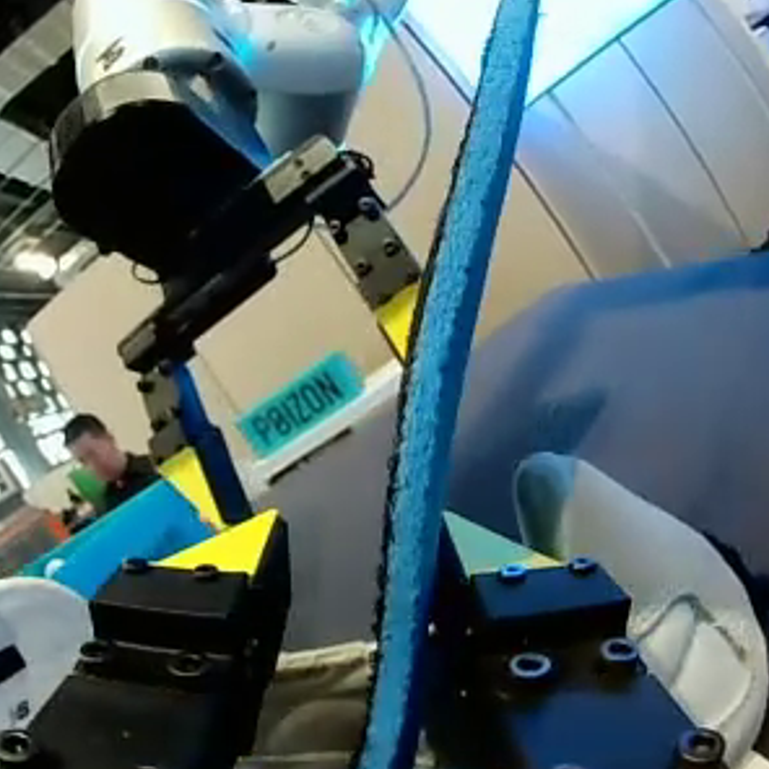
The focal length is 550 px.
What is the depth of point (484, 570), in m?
0.083
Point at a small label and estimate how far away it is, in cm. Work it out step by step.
Position in the image: (328, 385)
Edge pixels: (248, 438), (358, 368)
Span in the image = sqrt((358 - 248)^2 + (438 - 368)^2) = 130 px
True span ≈ 43.1 cm
Distance from the camera = focal length * true span / span in the image = 550 * 43.1 / 130 = 182.3 cm
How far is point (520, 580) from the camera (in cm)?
7.7
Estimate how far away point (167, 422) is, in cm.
21.2
